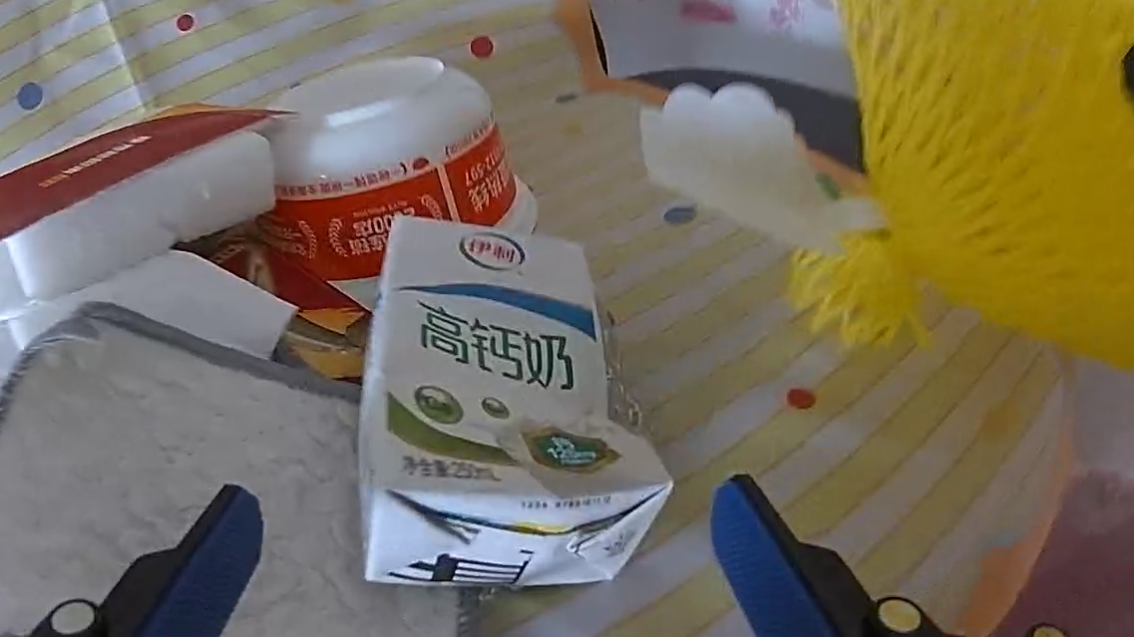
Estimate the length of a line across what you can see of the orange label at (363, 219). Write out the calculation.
Physical size ≈ 10.4 cm
Opposite edges: (277, 246), (512, 175)
Size in pixels = sqrt((512 - 277)^2 + (246 - 175)^2) = 245 px
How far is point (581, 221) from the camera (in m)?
0.271
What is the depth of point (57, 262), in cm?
15.2
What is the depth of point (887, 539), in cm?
13.6
